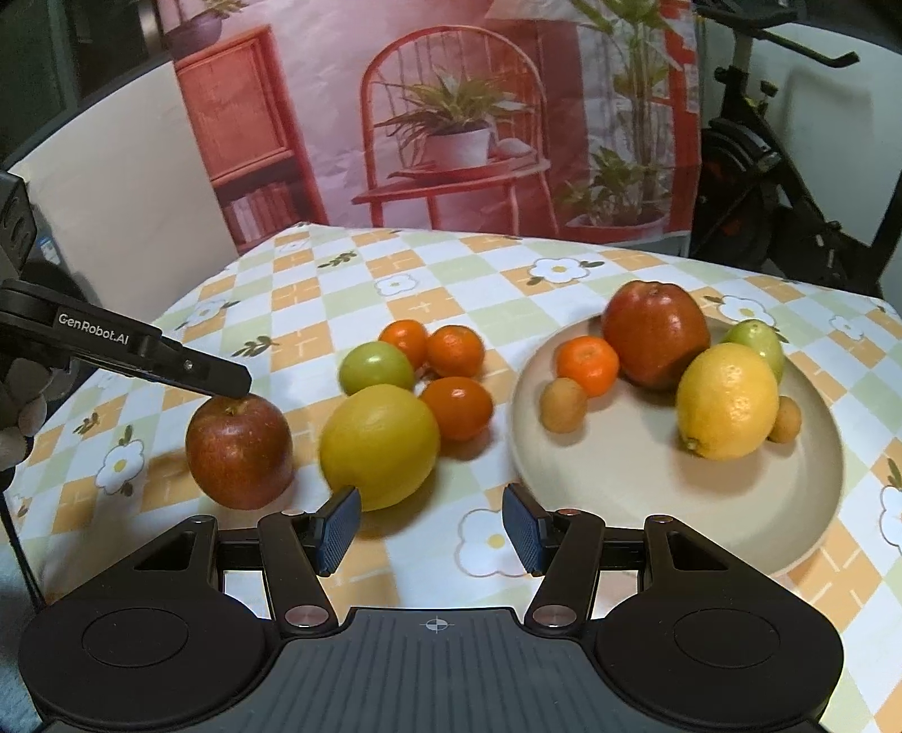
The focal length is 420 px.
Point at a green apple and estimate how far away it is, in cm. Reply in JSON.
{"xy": [376, 366], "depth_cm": 23.6}
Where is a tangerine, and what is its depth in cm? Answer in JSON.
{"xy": [586, 363], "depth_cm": 22.3}
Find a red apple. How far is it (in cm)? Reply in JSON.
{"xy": [241, 450], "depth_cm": 19.5}
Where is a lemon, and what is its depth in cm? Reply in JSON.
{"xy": [726, 398], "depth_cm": 15.9}
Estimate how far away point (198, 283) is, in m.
1.107
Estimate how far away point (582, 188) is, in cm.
91.8
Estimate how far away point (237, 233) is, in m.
0.789
